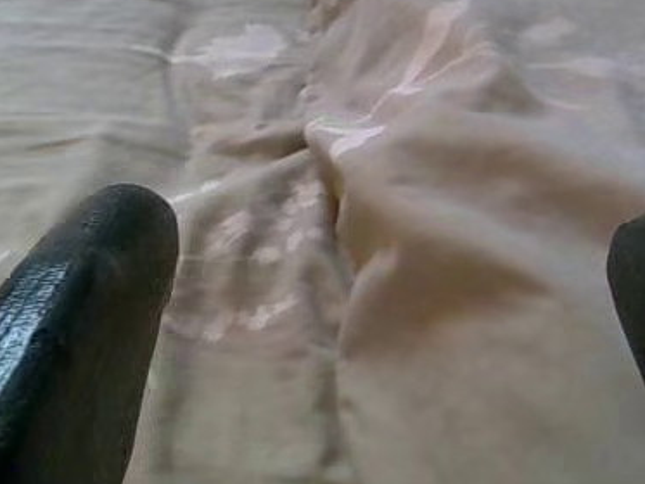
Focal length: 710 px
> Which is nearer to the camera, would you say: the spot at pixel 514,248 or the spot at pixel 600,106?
the spot at pixel 514,248
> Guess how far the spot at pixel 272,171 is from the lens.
Depth: 39.4 centimetres.
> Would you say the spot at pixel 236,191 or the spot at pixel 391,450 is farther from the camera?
Farther: the spot at pixel 236,191
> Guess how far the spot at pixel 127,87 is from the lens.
It's 43.6 centimetres away.
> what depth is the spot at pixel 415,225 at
Depth: 26.7 centimetres.
